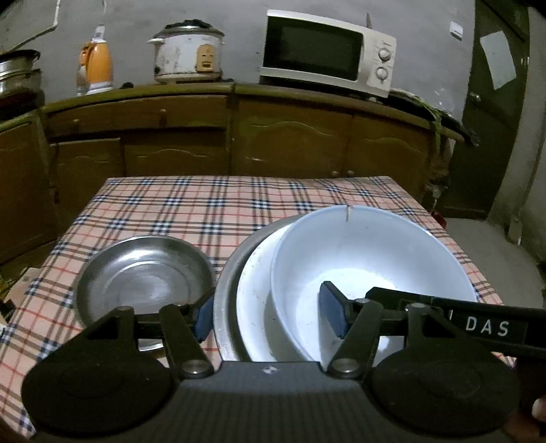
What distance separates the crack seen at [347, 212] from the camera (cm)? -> approximately 16.8 centimetres
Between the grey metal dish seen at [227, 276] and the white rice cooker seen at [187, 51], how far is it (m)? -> approximately 0.907 metres
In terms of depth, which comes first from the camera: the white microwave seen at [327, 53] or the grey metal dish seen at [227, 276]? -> the grey metal dish
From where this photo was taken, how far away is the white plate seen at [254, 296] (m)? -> approximately 0.127 metres
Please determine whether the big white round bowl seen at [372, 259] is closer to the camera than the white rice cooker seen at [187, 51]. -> yes
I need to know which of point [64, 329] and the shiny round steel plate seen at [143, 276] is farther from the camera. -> the shiny round steel plate seen at [143, 276]
